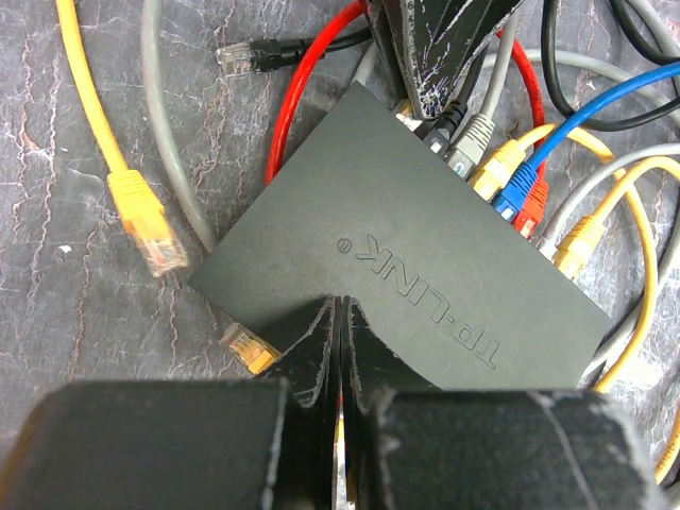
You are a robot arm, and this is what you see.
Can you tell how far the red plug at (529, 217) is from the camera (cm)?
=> Approx. 19 cm
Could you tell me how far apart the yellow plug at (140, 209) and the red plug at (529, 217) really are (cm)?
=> Approx. 17 cm
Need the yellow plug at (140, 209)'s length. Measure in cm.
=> Approx. 4 cm
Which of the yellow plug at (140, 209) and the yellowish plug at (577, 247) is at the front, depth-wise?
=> The yellow plug
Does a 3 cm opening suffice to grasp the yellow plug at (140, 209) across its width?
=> Yes
